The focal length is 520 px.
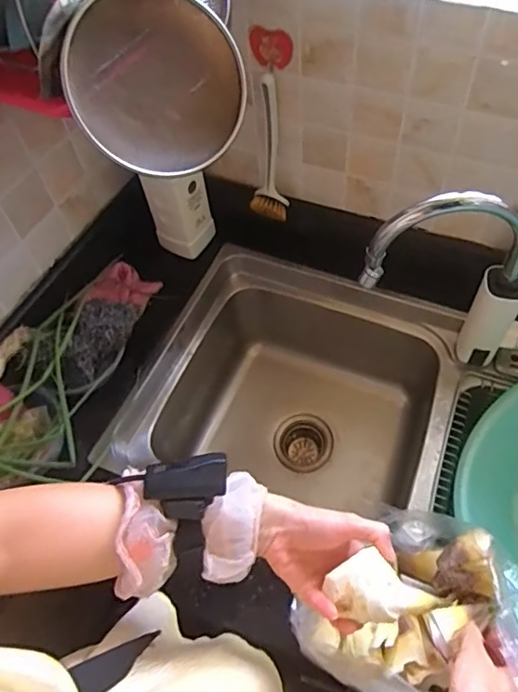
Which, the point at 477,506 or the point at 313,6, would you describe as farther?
the point at 477,506

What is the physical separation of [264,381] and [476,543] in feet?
1.769

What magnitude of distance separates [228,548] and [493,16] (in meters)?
0.610

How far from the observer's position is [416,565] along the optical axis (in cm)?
63.9

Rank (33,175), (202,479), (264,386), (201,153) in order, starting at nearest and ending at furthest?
(202,479), (201,153), (33,175), (264,386)

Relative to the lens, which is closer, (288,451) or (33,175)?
(33,175)

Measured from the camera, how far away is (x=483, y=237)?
75.5cm

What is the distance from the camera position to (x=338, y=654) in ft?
1.879

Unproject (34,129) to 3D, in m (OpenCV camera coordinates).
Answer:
(-0.290, -0.287, 0.682)

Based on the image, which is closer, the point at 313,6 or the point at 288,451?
the point at 313,6

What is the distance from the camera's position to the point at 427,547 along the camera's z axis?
0.658 m

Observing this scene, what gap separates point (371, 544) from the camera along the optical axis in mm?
503

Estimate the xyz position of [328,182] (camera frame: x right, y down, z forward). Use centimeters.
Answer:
(11.5, -26.8, 80.2)

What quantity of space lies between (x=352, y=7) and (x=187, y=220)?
16.57 inches

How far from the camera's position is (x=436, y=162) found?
0.686 meters

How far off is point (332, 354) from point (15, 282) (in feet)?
2.030

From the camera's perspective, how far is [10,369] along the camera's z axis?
748 mm

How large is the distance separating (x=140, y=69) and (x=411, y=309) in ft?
1.824

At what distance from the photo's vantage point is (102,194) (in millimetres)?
850

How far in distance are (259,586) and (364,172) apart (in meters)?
0.576

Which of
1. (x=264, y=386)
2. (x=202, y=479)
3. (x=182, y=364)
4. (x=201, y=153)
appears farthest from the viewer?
(x=264, y=386)

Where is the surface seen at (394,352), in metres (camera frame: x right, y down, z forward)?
(0.286, 0.008, 1.059)

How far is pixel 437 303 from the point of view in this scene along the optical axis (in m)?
0.836
